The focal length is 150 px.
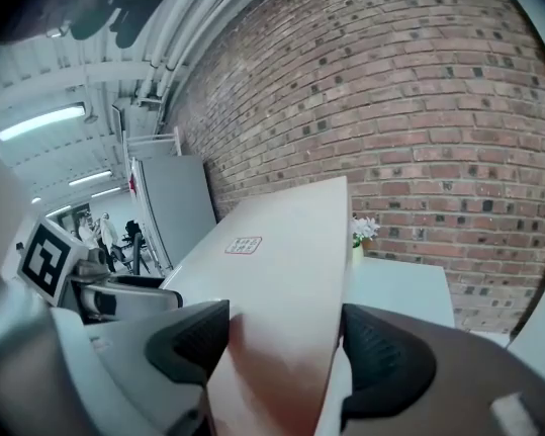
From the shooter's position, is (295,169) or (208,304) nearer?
(208,304)

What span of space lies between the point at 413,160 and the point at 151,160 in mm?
1491

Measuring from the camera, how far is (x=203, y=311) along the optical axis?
0.06 m

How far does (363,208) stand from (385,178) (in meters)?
0.15

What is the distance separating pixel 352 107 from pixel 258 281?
26.83 inches

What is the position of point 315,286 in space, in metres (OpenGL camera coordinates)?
(0.025, -0.040, -0.082)

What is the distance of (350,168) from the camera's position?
556 millimetres

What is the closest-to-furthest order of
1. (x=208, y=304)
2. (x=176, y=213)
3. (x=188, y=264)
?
1. (x=208, y=304)
2. (x=188, y=264)
3. (x=176, y=213)

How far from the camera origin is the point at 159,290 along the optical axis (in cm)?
11.6

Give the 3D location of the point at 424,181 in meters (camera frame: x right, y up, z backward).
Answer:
(0.515, 0.138, -0.380)

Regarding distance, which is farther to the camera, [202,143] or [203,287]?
[202,143]

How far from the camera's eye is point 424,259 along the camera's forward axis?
419mm

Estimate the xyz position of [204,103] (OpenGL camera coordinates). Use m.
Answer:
(-0.603, 1.006, -1.140)

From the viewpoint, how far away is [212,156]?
1230 millimetres

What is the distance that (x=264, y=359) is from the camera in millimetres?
61

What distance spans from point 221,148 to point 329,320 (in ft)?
4.16

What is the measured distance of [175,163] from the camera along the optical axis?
108.5cm

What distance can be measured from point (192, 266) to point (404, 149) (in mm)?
662

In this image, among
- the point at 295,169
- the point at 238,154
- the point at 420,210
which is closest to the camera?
the point at 420,210

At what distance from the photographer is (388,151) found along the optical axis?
0.44m

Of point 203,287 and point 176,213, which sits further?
point 176,213

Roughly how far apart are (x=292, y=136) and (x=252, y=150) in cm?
30.1

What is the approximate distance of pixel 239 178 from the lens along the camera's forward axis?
41.50 inches
